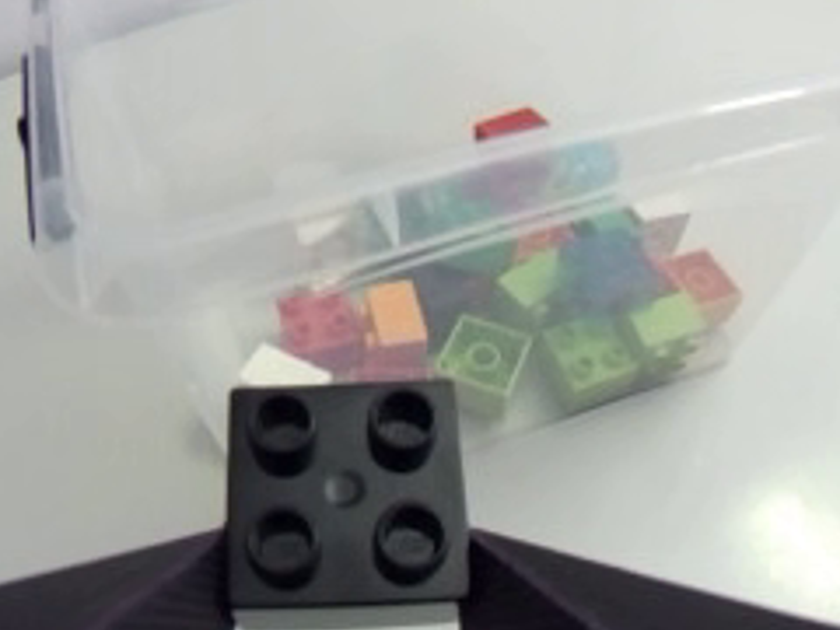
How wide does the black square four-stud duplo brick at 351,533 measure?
3.1 centimeters.
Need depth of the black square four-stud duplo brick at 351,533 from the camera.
9.9 centimeters.
